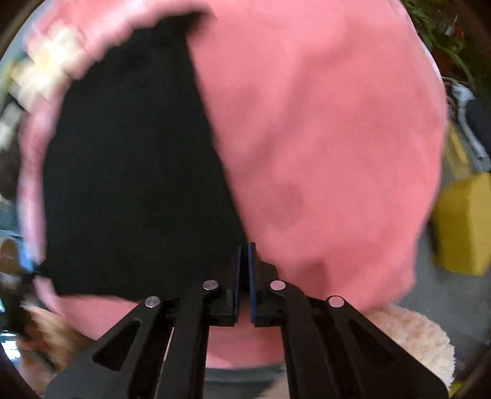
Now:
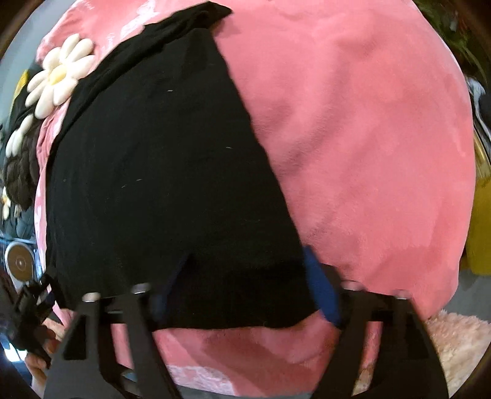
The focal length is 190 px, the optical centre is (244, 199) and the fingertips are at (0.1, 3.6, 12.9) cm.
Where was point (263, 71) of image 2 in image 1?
[232, 83]
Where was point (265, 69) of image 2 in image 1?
[235, 81]
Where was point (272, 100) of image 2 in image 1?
[235, 112]
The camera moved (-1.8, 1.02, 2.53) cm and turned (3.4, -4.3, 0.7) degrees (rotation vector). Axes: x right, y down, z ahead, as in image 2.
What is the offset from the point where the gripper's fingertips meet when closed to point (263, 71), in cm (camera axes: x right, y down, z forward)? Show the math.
In image 1: (232, 83)
Lens distortion: too large to triangulate
Depth by eye ≈ 14.5 cm
Right of the camera ≈ 1.7 cm
Down from the camera ≈ -11.7 cm
From the fingertips = (right, down, depth) − fingertips = (1.7, -11.7, 14.5) − (0.1, 3.6, 12.9) = (1.6, -15.3, 1.6) cm
Between the fingers? no
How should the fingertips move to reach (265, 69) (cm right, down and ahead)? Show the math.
In image 1: (235, 81)
Lens distortion: too large to triangulate
Depth by eye ≈ 14.6 cm
Right of the camera ≈ 2.0 cm
Down from the camera ≈ -12.2 cm
From the fingertips = (right, down, depth) − fingertips = (2.0, -12.2, 14.6) − (0.1, 3.6, 12.9) = (1.9, -15.8, 1.7) cm
Between the fingers? no
